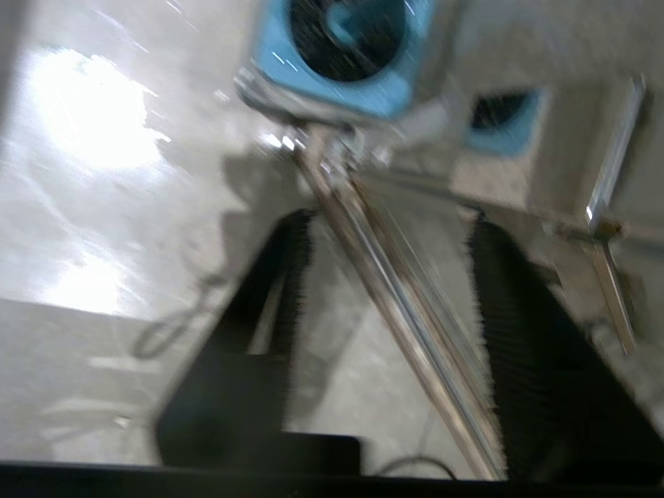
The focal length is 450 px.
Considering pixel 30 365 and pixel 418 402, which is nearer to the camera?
pixel 30 365

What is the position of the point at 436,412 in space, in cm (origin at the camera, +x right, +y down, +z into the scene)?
(13.1, 20.5, 55.1)

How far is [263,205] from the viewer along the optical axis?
0.440m

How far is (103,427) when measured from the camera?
0.436 metres

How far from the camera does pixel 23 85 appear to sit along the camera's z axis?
14.12 inches

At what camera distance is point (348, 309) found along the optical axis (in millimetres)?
497

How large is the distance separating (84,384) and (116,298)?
0.088 meters

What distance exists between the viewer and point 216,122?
0.409 m

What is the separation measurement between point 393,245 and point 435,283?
0.071m

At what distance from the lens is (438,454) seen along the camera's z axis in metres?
0.559

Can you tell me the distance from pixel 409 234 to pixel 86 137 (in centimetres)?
30.7

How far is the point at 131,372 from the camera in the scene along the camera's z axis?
0.438m

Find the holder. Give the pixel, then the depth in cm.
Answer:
[346, 77], 26.6 cm

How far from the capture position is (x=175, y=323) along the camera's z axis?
1.454 ft

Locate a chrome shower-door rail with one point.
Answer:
(388, 290)

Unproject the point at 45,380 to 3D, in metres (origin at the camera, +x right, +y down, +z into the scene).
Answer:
(-0.261, 0.120, 0.411)

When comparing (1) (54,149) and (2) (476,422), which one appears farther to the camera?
(2) (476,422)

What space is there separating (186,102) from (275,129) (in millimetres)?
82
